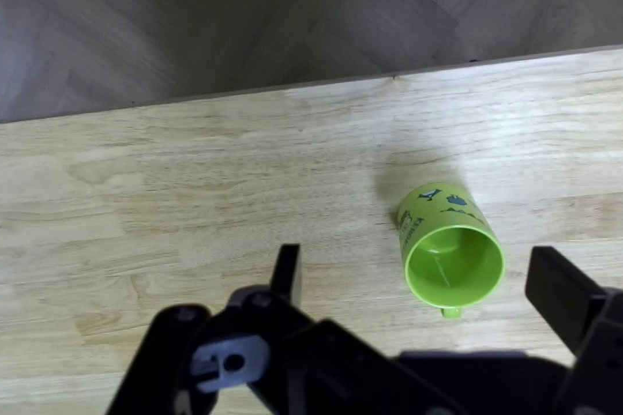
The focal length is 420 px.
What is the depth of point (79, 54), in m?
1.06
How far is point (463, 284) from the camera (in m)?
0.40
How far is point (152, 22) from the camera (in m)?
1.02
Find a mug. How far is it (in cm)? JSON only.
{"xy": [453, 259], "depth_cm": 43.7}
